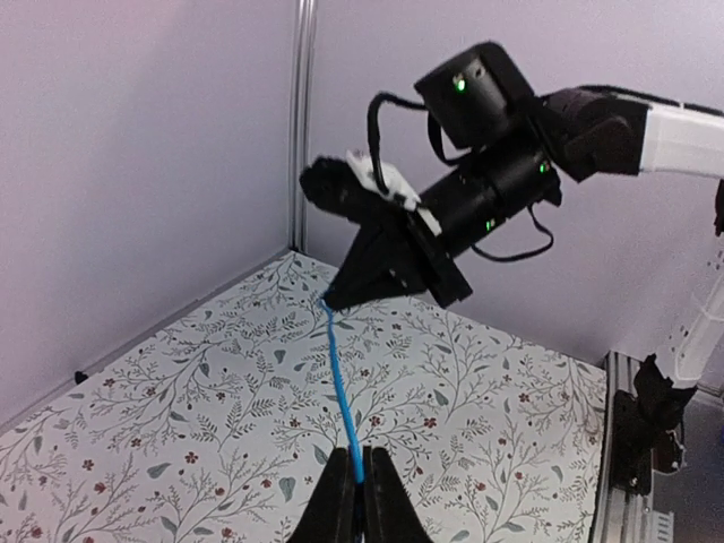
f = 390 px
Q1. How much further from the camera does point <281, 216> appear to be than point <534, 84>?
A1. 31.9 centimeters

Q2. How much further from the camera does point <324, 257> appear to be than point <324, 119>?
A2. 14.8 centimeters

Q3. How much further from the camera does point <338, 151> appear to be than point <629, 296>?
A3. 19.3 centimeters

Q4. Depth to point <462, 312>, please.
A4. 77.3 centimeters

